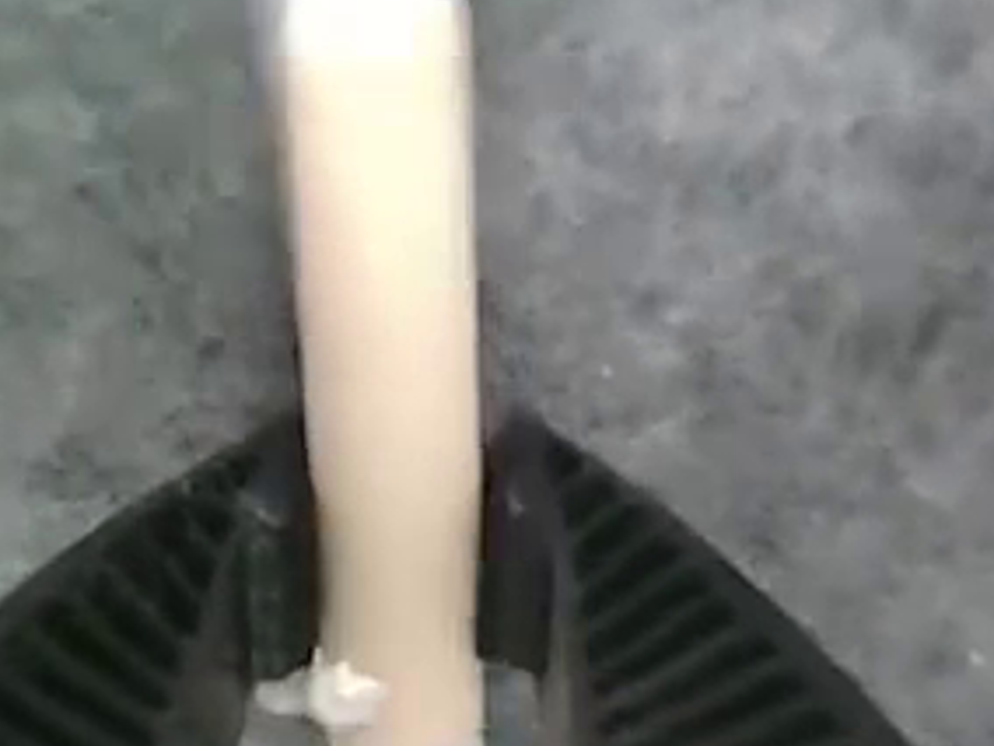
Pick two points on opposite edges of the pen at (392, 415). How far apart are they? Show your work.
Physical size ≈ 1.4 cm
Edges: (305, 419), (480, 412)
Size in the image = sqrt((480 - 305)^2 + (419 - 412)^2) = 175 px
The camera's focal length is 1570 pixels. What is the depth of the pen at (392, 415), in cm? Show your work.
Depth = focal length * physical size / size in the image = 1570 * 1.4 / 175 = 12.6 cm
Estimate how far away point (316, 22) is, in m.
0.122
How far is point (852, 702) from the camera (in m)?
0.099
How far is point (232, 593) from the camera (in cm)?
11.7
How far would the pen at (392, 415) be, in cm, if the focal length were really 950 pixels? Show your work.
Depth = focal length * physical size / size in the image = 950 * 1.4 / 175 = 7.6 cm
